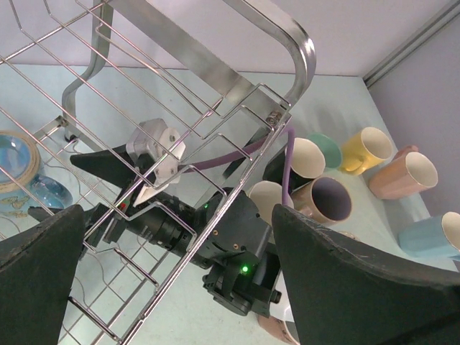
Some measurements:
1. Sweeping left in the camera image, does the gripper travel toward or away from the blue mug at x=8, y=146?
Toward
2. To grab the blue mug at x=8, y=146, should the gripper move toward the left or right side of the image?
Left
